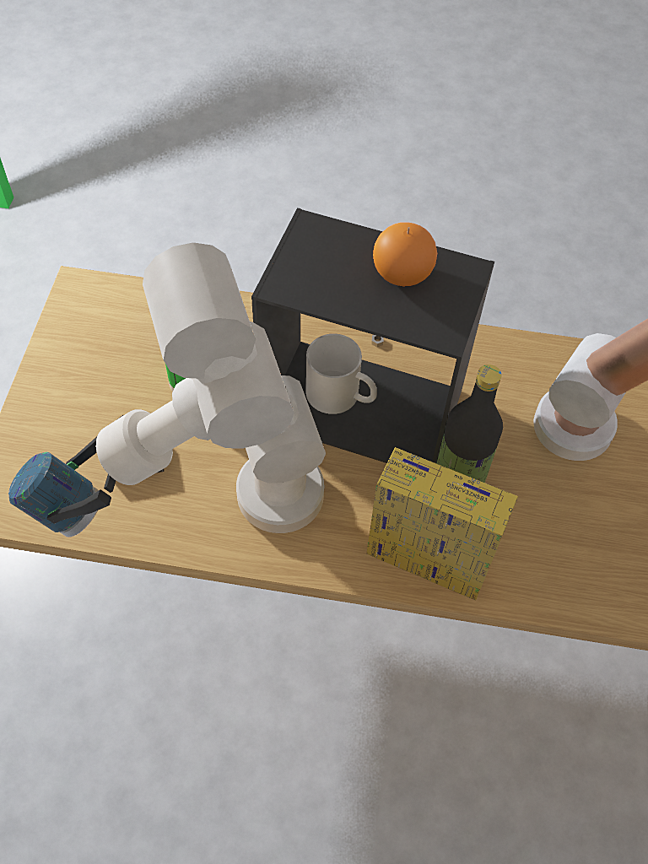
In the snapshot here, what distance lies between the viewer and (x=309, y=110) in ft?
9.646

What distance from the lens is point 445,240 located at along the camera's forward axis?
2660mm

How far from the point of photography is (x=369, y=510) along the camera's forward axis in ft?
4.692

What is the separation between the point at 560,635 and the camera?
135.6 cm

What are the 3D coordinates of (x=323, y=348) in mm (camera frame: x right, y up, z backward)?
(-1, 133, -1497)

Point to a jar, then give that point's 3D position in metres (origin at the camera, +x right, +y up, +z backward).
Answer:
[51, 492], at (-0.348, -0.077, -1.206)

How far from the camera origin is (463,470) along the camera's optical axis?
4.367 feet

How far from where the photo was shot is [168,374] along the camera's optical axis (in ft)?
4.927

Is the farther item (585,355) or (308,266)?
(585,355)

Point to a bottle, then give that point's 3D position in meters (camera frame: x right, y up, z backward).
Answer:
[473,429], at (0.199, 0.004, -1.261)

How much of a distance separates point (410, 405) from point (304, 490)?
0.247 m

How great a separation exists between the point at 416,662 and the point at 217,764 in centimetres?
46.0

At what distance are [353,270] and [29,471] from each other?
503 mm

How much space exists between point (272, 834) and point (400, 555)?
31.08 inches

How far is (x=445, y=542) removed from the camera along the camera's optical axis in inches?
49.45

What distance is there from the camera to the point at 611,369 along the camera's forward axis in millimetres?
1318

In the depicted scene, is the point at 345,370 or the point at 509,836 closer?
the point at 345,370

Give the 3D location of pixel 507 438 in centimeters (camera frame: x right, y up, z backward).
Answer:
(29.2, -1.0, -150.5)

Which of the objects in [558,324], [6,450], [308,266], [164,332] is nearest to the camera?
[164,332]
